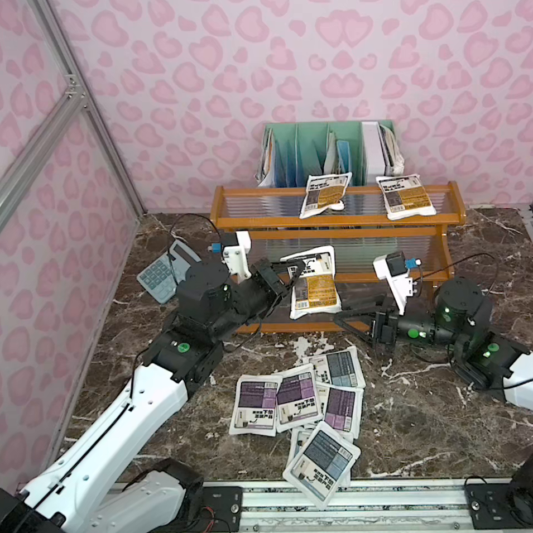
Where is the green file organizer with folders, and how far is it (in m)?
(296, 151), 1.086 m
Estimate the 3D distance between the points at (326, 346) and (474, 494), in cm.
40.0
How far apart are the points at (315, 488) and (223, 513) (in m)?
0.17
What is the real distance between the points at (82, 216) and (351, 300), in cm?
71.0
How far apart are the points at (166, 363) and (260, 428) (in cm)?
38.6
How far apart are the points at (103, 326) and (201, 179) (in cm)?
46.5
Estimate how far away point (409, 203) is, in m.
0.81
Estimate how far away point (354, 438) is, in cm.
82.7
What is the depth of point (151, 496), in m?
0.59
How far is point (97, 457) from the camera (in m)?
0.44
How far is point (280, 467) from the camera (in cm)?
80.1
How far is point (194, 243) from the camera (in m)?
1.17
